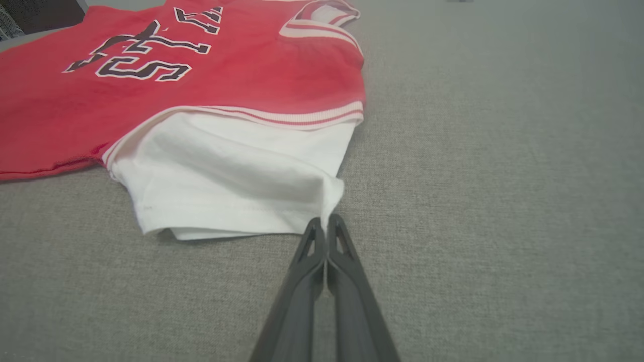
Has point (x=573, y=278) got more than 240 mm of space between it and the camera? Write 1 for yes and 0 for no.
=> 0
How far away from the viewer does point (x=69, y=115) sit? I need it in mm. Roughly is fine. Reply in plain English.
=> 174 mm.
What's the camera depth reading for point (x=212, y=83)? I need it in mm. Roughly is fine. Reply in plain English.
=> 175 mm from the camera.
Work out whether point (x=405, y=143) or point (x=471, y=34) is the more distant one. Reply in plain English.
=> Point (x=471, y=34) is more distant.
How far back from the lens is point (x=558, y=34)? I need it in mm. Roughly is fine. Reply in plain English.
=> I'd say 231 mm.
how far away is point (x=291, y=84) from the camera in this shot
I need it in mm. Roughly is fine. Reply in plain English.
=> 166 mm or so.
